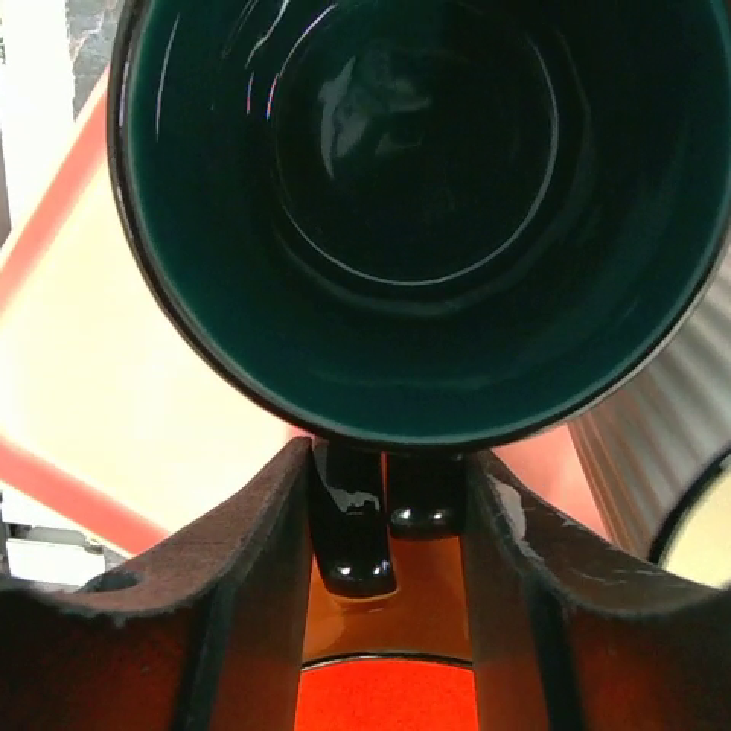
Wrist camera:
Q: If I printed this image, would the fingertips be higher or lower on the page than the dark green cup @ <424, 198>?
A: In the image, the fingertips appear lower than the dark green cup @ <424, 198>.
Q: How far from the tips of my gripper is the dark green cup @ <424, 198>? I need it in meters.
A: 0.057 m from the fingertips.
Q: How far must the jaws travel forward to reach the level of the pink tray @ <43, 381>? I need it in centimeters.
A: Close to 4.5 cm.
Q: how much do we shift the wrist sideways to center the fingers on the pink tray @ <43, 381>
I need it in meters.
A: About 0.106 m to the left, I think.
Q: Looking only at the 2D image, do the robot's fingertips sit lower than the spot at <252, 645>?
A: No.
